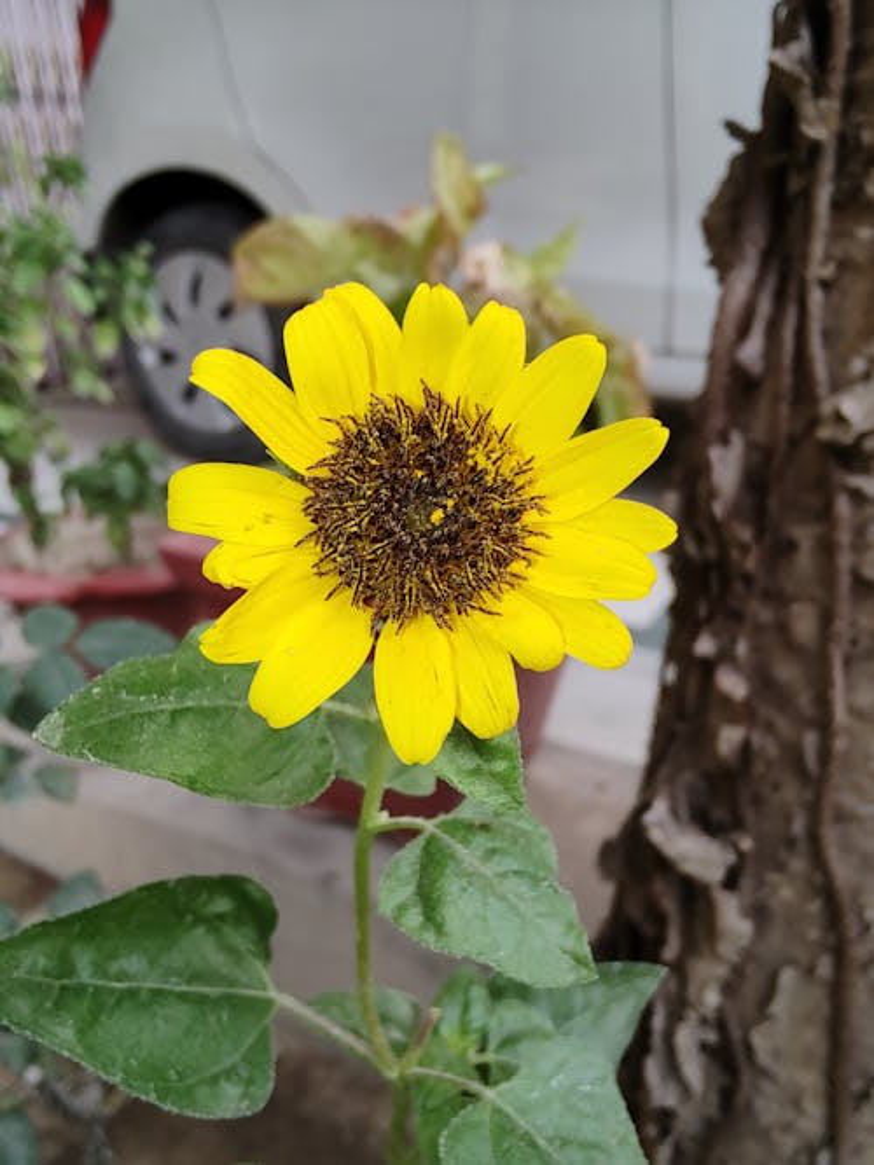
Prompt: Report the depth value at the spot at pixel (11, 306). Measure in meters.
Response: 2.25 m

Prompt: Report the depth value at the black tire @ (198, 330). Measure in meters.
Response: 3.80 m

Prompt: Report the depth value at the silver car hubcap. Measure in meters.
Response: 3.80 m

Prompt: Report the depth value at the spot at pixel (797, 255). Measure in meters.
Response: 1.37 m

